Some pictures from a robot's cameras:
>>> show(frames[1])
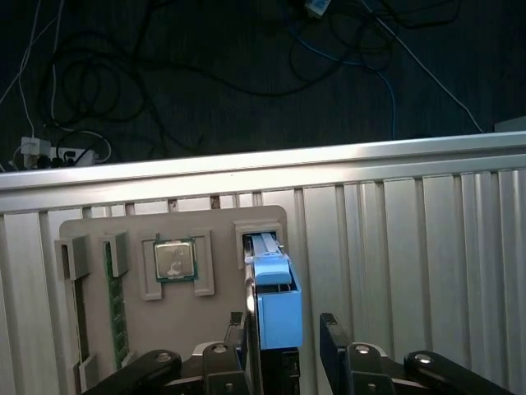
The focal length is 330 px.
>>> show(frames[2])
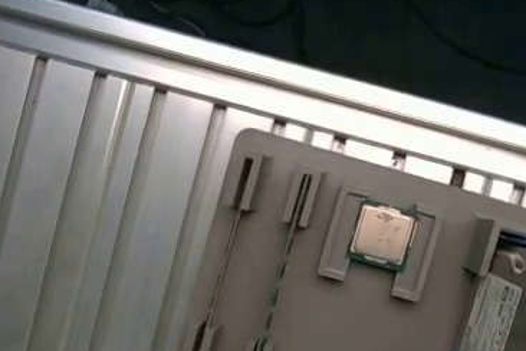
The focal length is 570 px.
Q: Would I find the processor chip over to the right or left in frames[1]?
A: Left
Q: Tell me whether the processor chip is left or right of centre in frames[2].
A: Right
